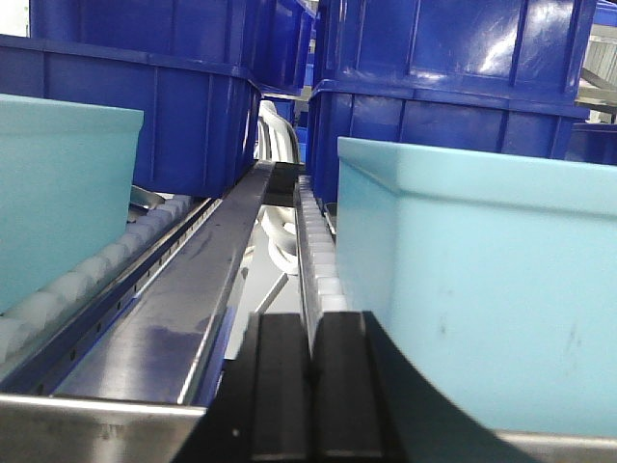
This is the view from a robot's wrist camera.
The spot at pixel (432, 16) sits 60.9 centimeters from the camera.
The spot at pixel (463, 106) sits 60.9 centimeters from the camera.
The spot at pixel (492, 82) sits 61.4 centimeters from the camera.
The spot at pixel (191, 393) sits 21.4 centimeters from the camera.
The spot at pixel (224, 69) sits 58.2 centimeters from the camera.
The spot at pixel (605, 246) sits 20.4 centimeters from the camera.
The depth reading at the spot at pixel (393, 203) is 20.4 centimeters.
